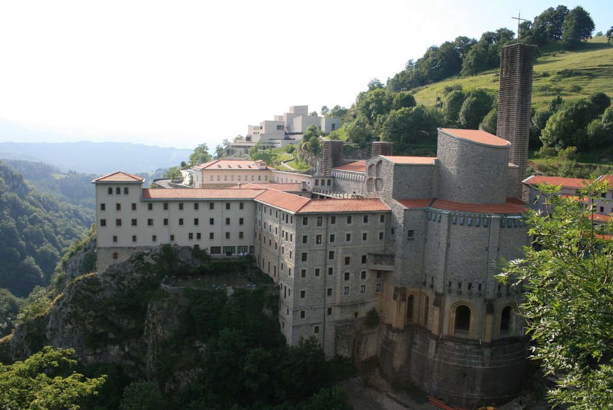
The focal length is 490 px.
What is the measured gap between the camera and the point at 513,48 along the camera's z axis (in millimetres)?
57531

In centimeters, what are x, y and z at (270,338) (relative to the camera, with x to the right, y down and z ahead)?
(-348, 1307, 4769)

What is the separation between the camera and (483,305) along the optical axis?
4466 centimetres

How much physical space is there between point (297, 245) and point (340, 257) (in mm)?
4708

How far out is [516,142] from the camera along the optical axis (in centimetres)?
5822

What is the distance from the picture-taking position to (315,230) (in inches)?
1811

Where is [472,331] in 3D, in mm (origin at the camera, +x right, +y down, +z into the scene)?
(15261, 11674, 45000)

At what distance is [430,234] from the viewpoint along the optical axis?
4728 centimetres

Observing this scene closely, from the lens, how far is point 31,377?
3094 cm

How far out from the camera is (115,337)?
5097 cm

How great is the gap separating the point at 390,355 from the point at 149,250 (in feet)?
90.7

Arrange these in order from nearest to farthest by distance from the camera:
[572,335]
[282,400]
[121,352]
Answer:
[572,335], [282,400], [121,352]

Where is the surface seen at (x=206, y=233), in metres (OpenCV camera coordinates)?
(-11.21, 3.20, 54.88)

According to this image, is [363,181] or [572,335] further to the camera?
[363,181]

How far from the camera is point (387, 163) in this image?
49.7m

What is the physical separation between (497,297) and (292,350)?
1941cm

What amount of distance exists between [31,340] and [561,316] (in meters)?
53.8

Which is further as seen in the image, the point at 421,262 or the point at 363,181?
the point at 363,181

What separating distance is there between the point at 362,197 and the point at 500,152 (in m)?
16.8

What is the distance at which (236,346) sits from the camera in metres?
45.1

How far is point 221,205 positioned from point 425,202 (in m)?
22.4

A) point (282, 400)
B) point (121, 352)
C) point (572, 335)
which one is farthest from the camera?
point (121, 352)
